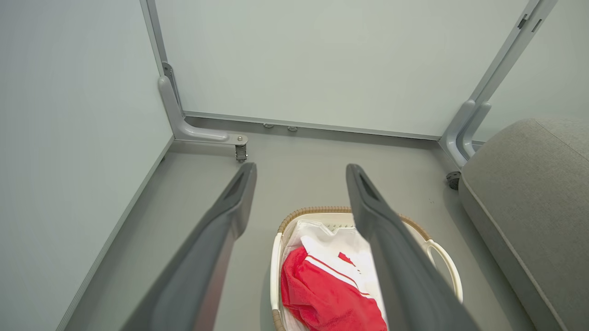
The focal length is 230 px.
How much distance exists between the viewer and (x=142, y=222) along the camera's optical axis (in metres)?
0.53

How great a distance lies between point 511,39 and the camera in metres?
0.61

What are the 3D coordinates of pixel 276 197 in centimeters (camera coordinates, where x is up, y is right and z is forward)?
(-11.2, -5.4, 63.1)

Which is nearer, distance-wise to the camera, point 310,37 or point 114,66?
point 114,66

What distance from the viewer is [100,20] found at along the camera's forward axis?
0.34 m

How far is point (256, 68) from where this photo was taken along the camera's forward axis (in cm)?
64.8

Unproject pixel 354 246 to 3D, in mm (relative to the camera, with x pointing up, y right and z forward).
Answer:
(-194, 129, 488)

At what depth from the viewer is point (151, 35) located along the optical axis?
19.13 inches

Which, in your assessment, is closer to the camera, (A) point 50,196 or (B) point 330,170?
(A) point 50,196

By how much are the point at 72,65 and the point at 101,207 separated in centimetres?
23.7

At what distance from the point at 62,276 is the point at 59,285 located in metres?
0.01

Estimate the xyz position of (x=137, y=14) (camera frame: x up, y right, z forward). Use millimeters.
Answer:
(283, -313, 427)

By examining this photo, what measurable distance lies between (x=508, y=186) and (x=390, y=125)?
38.3 centimetres

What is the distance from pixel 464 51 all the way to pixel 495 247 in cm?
53.2

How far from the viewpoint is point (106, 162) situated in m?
0.39

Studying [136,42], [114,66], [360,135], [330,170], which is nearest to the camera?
[114,66]

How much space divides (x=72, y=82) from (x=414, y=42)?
0.75 meters

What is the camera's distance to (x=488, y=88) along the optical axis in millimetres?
709

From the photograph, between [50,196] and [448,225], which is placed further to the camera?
[448,225]

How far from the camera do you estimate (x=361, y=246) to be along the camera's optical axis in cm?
48.8

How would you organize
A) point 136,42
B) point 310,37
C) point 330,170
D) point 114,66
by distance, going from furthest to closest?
point 330,170 > point 310,37 > point 136,42 > point 114,66

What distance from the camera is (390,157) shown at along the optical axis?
82.5cm

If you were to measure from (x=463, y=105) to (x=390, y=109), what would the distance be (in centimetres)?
24.3
